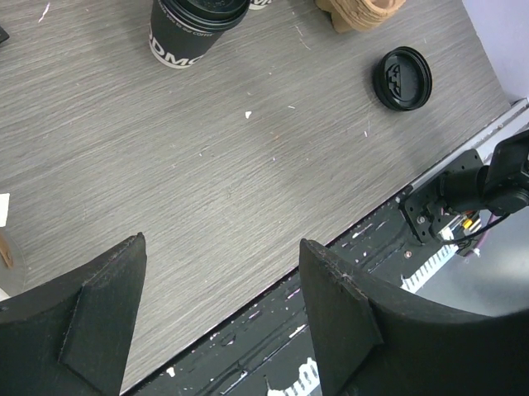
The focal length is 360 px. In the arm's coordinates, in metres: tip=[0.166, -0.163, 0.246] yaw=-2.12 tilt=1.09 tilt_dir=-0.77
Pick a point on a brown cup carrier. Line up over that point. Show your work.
Brown cup carrier: at (357, 18)
Going straight down, the gripper lands at: (135, 254)
Gap right in the picture ≈ 0.254 m
Gap up in the picture ≈ 0.297 m
Picture right, in the arm's axes = (cos(yaw), sin(yaw)) = (cos(-2.12), sin(-2.12)) = (-0.522, -0.853)
Picture up, in the arm's axes = (-sin(yaw), cos(yaw)) = (0.853, -0.522)
Move = gap right × picture right + gap up × picture up = 0.254 × (-0.522, -0.853) + 0.297 × (0.853, -0.522) = (0.121, -0.372) m
New position = tip + move = (0.166, -0.163) + (0.121, -0.372) = (0.287, -0.535) m
Length of the move = √(0.121² + (-0.372)²) = 0.391 m
Lined up already (within 0.02 m)? 0.391 ≥ 0.02, so no
